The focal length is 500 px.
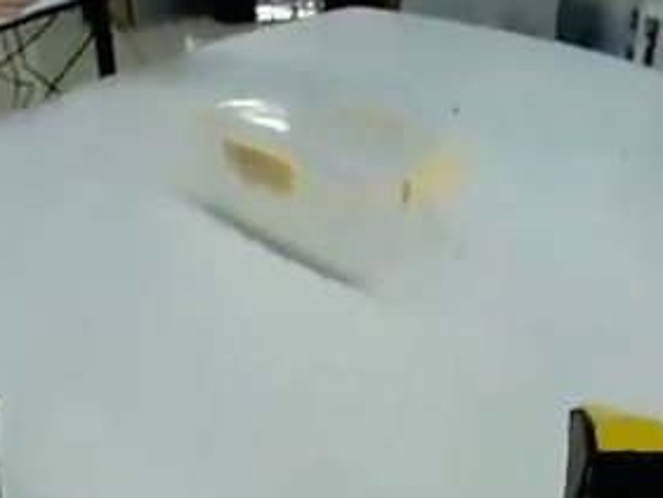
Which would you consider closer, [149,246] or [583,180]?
[149,246]

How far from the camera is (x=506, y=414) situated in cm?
23.4

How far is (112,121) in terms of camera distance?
53.2 cm

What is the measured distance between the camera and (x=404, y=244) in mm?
352

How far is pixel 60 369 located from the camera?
24.4 centimetres

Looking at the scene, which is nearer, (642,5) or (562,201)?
(562,201)

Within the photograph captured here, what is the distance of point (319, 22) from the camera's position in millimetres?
1019

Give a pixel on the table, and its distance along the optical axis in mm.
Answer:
(277,421), 231 mm

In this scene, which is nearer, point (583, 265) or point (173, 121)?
point (583, 265)

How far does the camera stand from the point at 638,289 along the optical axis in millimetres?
309

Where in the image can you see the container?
(329,166)

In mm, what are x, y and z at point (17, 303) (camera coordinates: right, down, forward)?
(-203, 41, 281)

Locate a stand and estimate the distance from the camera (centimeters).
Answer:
(104, 29), 82.8 centimeters

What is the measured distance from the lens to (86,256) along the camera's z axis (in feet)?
1.07

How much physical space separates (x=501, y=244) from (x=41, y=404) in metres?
0.32

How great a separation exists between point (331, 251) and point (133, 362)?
0.497 feet

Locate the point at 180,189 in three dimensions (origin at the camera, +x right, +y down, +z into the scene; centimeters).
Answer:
(-12.7, -4.9, 40.6)

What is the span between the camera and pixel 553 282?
319mm

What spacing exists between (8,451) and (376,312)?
0.714 ft

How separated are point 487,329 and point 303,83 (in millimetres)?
469
